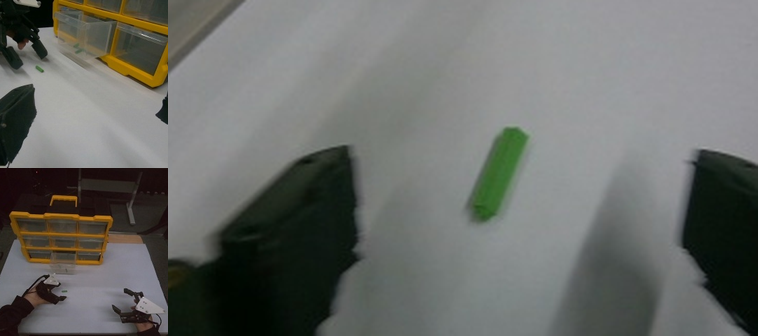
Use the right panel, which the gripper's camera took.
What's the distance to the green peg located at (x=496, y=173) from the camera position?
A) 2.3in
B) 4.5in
B
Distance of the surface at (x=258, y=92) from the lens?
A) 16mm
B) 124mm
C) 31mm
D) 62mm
B
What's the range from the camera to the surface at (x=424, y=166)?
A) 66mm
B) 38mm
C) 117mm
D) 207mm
C
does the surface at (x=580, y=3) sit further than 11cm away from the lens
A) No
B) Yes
B
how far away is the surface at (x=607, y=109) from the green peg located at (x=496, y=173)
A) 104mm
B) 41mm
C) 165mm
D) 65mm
B
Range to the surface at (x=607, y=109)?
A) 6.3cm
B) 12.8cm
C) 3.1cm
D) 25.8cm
B
